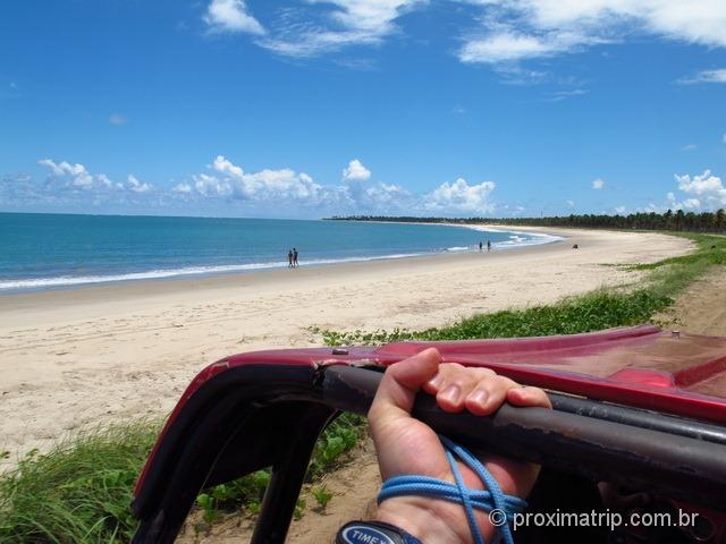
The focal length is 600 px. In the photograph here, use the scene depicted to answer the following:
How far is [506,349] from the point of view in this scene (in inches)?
82.2

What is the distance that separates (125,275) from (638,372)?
1209 inches

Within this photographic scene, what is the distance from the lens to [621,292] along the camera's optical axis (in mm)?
14500

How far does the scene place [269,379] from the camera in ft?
4.90

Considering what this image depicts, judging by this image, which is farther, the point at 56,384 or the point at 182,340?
the point at 182,340

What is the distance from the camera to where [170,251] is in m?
51.6

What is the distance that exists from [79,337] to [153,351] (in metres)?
2.57

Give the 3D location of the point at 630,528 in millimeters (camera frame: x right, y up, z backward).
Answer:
(738, -710, -1662)

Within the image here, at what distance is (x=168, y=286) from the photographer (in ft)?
78.4

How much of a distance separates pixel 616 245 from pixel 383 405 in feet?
237

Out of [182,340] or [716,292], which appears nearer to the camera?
[182,340]

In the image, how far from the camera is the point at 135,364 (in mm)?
9023

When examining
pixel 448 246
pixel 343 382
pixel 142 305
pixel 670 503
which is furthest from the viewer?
pixel 448 246

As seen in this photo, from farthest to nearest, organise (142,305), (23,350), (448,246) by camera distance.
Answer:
(448,246) > (142,305) > (23,350)

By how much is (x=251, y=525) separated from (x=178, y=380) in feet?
15.5

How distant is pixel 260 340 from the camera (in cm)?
1059

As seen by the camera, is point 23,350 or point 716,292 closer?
point 23,350

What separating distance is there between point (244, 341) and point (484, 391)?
9.72 metres

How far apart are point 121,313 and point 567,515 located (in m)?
15.5

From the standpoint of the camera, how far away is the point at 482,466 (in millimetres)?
1030

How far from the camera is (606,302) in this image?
10.9 meters

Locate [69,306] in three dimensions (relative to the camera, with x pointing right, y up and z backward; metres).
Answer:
(-8.61, -1.02, -17.66)

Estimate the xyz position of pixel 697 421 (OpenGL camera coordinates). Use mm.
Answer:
(656, -293, -1181)
